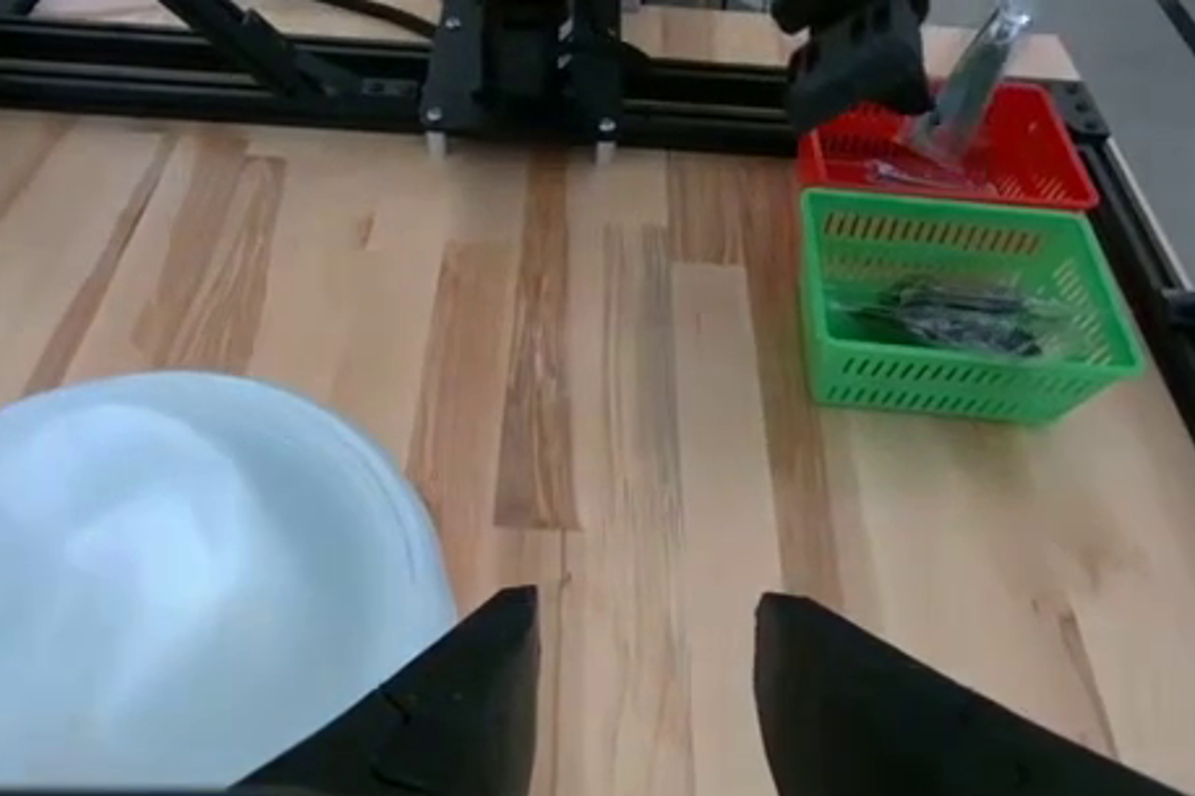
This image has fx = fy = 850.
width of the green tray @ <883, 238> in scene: 16.0 cm.
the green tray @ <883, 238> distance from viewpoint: 46.4 cm.
